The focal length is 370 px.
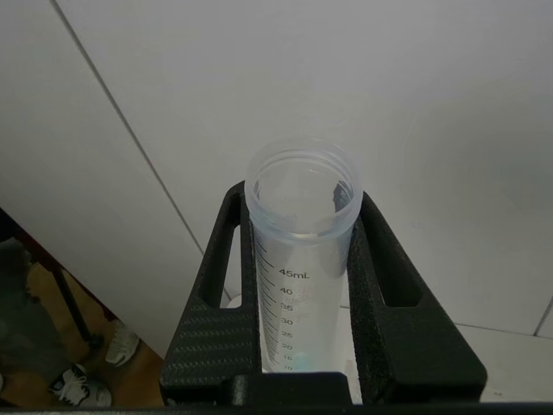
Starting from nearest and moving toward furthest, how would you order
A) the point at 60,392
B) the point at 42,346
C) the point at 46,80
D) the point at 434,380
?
the point at 434,380
the point at 46,80
the point at 42,346
the point at 60,392

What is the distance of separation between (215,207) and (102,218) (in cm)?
23.2

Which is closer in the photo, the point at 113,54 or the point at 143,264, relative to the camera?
the point at 113,54

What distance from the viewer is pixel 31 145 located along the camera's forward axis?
18.49 inches

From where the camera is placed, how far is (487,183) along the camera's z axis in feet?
0.985

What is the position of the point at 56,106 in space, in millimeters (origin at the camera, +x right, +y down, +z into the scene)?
(-238, -109, 394)

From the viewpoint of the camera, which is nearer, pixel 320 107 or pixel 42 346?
pixel 320 107

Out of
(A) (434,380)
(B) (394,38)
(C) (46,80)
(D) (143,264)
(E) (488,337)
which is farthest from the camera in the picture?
(D) (143,264)

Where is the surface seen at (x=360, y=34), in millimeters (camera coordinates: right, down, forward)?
(56, -114, 246)

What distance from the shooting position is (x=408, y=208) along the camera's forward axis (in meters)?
0.348

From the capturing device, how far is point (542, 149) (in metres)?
0.266

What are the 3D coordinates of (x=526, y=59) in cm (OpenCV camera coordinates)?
(15.4, -9.1, 22.9)

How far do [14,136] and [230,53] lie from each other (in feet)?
1.160

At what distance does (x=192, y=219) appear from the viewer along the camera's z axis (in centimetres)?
48.0

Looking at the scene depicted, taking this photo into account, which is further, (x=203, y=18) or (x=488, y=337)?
(x=488, y=337)

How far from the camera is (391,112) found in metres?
0.282

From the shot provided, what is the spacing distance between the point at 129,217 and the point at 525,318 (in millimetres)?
514

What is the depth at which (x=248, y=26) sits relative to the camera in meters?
0.263

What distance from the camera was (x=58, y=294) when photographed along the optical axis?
1854mm

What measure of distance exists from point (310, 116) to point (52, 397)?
1.659 meters

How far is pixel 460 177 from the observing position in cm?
30.5

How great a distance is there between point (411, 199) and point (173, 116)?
0.774ft

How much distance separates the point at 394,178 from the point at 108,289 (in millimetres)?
729
